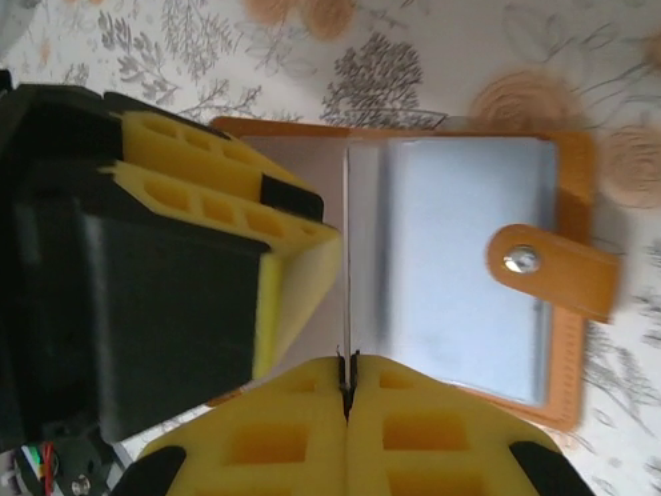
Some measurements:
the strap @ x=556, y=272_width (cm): 2
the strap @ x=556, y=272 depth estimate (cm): 16
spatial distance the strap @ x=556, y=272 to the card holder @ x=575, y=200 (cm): 3
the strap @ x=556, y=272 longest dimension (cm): 4
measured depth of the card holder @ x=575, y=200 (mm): 175
